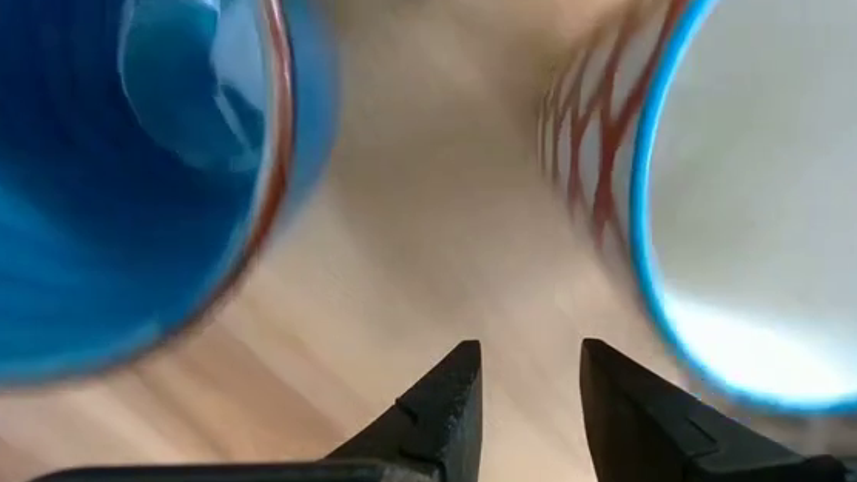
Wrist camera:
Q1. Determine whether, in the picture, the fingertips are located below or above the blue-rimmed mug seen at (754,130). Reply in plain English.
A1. The fingertips appear below the blue-rimmed mug seen at (754,130) in the picture.

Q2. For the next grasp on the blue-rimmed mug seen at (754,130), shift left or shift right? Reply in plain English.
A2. Should be right.

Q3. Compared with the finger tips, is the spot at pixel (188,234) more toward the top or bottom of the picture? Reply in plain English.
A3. The spot at pixel (188,234) is nearer the top of the picture than the finger tips.

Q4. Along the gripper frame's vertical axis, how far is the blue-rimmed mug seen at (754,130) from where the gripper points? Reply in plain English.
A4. It's 0.05 m up.

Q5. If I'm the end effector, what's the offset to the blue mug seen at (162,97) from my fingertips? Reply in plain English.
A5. 0.11 m left, 0.05 m up and 0.06 m forward to get there.

